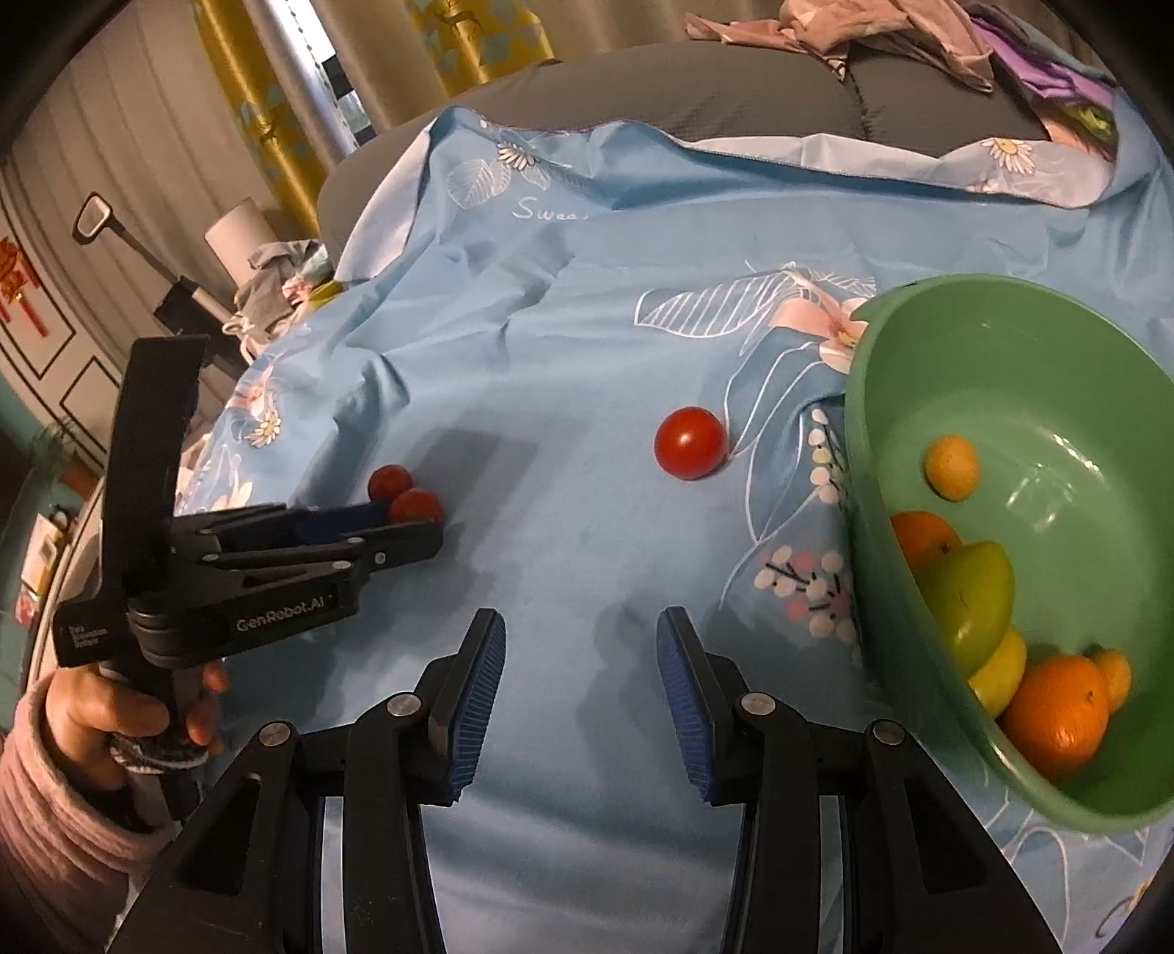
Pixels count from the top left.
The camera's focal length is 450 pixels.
Operator: If a cloth were dragged sideways across the view toward the left, which would be the final one it met, the shiny red tomato at pixel <690, 445> or the orange-green fruit at pixel <952, 468>? Format: JSON
Robot: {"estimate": "the shiny red tomato"}
Operator: Would the camera flash's light be weaker by the time it reached the shiny red tomato at pixel <690, 445> than at the green fruit at pixel <968, 588>? Format: JSON
Robot: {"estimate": "yes"}
Operator: If this photo were flipped top-to-bottom, would the orange-green fruit at pixel <952, 468> be to the left or right of the shiny red tomato at pixel <690, 445>? Format: JSON
Robot: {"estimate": "right"}
